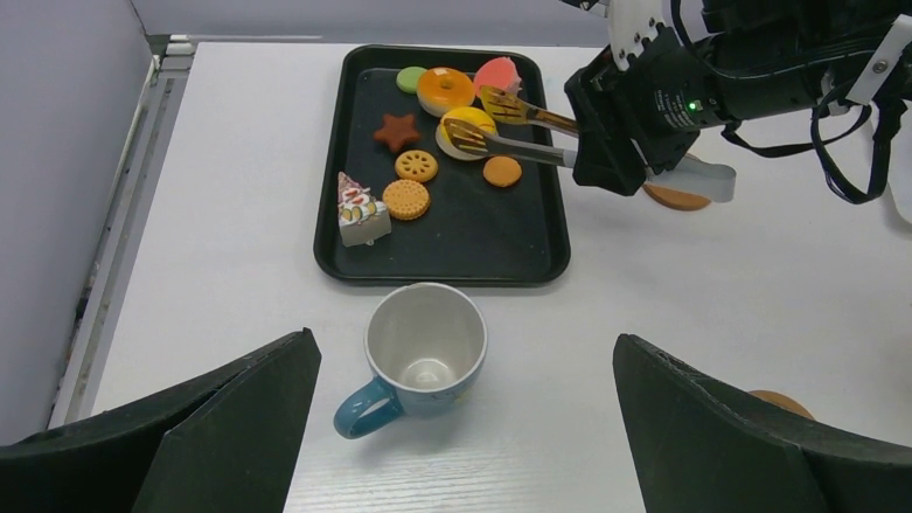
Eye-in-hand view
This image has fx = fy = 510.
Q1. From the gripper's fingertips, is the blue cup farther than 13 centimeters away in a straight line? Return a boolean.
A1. True

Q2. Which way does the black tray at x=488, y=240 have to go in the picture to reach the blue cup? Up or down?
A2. Down

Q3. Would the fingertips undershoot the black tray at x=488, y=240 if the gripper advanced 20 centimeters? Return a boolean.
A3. True

